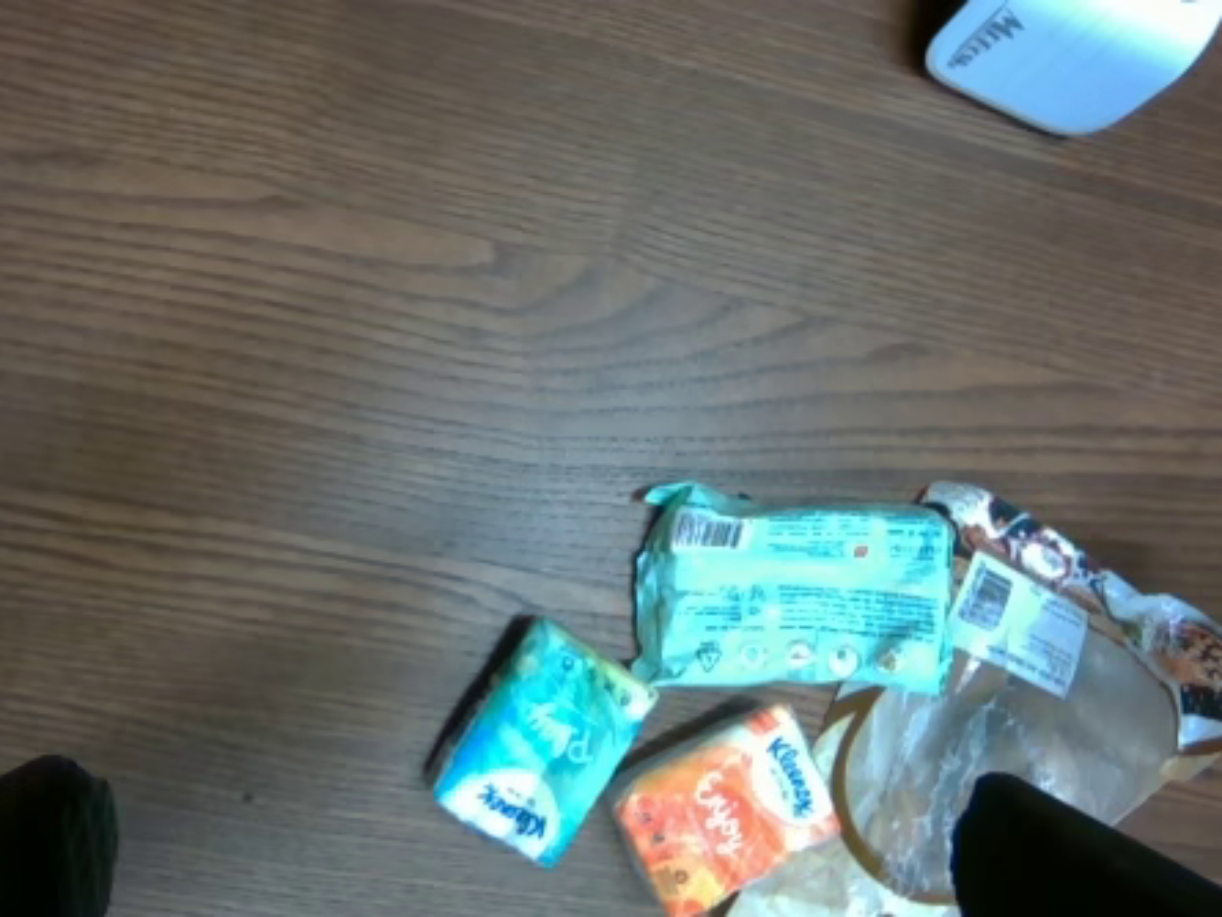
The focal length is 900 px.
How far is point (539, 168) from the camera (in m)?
0.35
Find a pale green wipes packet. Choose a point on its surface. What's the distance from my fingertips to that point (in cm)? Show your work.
Where the fingertips would meet: at (516, 812), depth ≈ 9.5 cm
Pale green wipes packet: at (792, 594), depth ≈ 33.1 cm
Ahead = object depth − fingertip depth = 33.1 − 9.5 = 23.6 cm
Right of the fingertips ≈ 10.0 cm
Down from the fingertips ≈ 0.3 cm
Distance = √(ahead² + right² + down²) = √(23.6² + 10.0² + 0.3²) = 25.6 cm
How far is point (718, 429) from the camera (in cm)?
35.6
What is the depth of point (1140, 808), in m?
0.39
